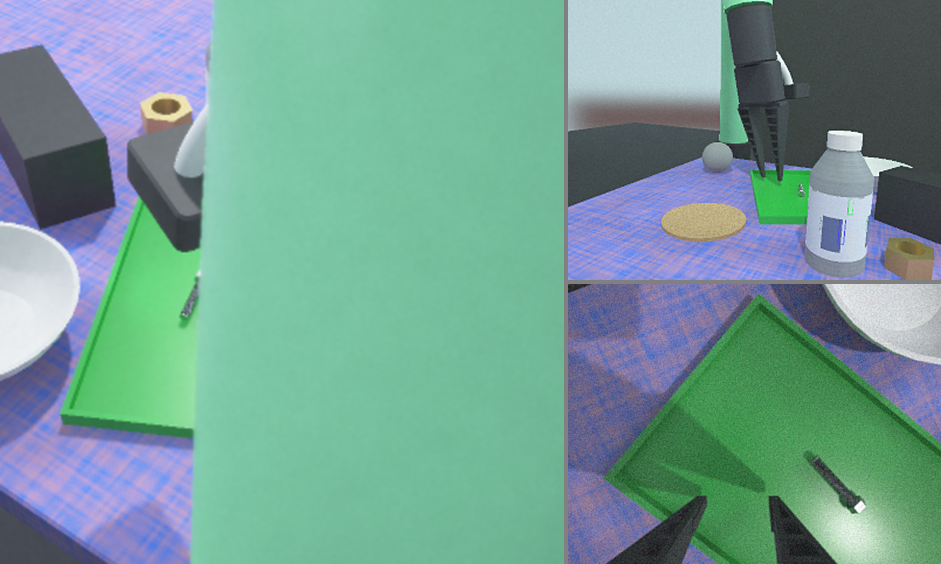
Prompt: Distance from the bowl located at column 919, row 292 to the tray located at column 769, row 448?
Response: About 13.9 centimeters.

Prompt: Can you measure the bolt located at column 845, row 494 to the spot at column 910, row 331?
Response: Around 10.9 centimeters, point to point.

Prompt: In this picture, how far from the camera is the bowl located at column 919, row 292?
Response: Depth: 14.8 centimeters.

Prompt: I need to know if the tray located at column 769, row 448 is closer than 10 centimeters to the camera. (Y/N)
Response: N.

Prompt: How far does the bolt located at column 845, row 494 lie from the point of view of this shot?
Response: That's 13.3 centimeters.

